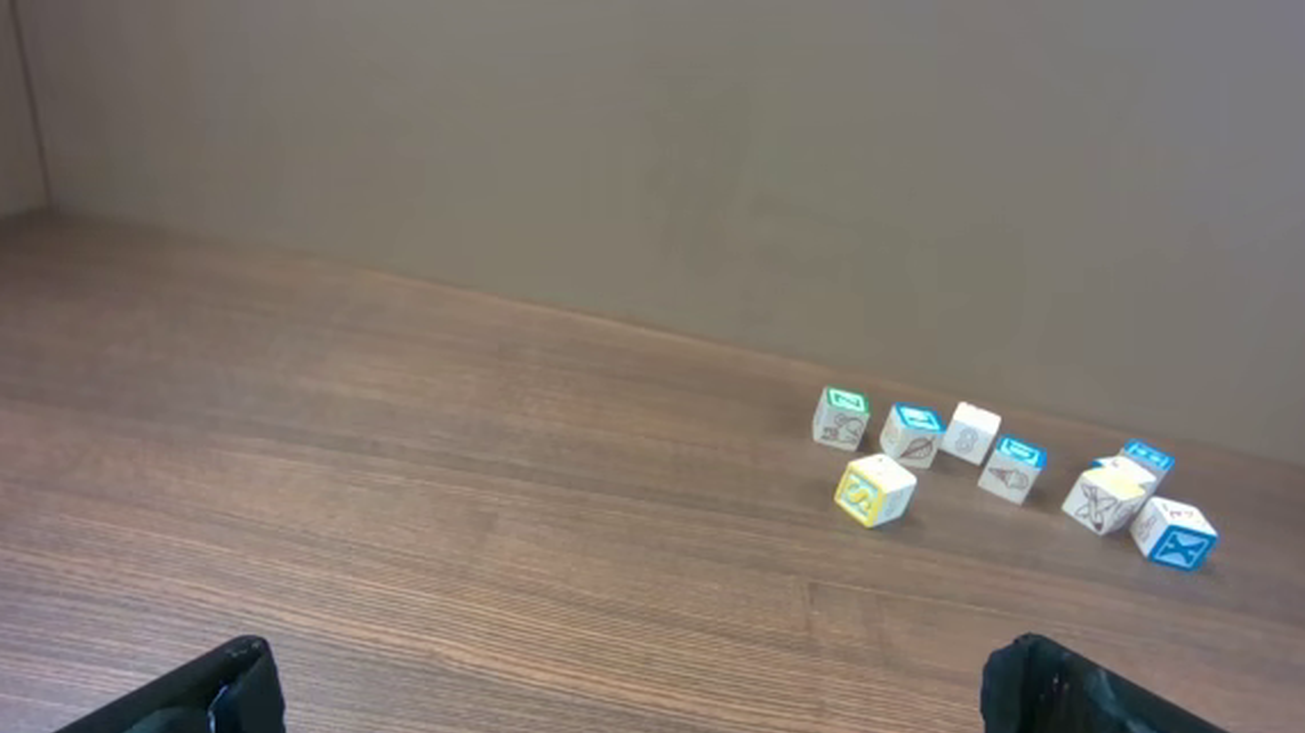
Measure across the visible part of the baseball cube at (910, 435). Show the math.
Physical span ≈ 3.6 cm
Edge pixels: (886, 427), (938, 444)
Apparent span = √((938 - 886)² + (444 - 427)²) = 55 px
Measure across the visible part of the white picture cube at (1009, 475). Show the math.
Physical span ≈ 3.9 cm
Edge pixels: (999, 496), (1026, 443)
Apparent span = √((1026 - 999)² + (496 - 443)²) = 59 px
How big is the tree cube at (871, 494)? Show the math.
Physical span ≈ 4.0 cm
Edge pixels: (855, 520), (893, 463)
Apparent span = √((893 - 855)² + (520 - 463)²) = 69 px
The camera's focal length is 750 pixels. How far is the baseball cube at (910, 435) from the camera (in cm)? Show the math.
Depth = focal length · physical span / apparent span = 750 · 3.6 / 55 = 49.1 cm
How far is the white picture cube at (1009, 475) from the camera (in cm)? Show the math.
Depth = focal length · physical span / apparent span = 750 · 3.9 / 59 = 49.6 cm
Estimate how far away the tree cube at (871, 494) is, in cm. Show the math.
Depth = focal length · physical span / apparent span = 750 · 4.0 / 69 = 43.5 cm
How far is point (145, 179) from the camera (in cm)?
60.0
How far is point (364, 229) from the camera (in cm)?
60.7
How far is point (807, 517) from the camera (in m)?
0.432
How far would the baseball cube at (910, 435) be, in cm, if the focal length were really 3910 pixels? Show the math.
Depth = focal length · physical span / apparent span = 3910 · 3.6 / 55 = 255.9 cm
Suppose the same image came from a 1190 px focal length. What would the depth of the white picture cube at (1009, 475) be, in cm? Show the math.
Depth = focal length · physical span / apparent span = 1190 · 3.9 / 59 = 78.7 cm
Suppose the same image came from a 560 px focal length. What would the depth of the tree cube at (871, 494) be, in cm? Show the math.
Depth = focal length · physical span / apparent span = 560 · 4.0 / 69 = 32.5 cm
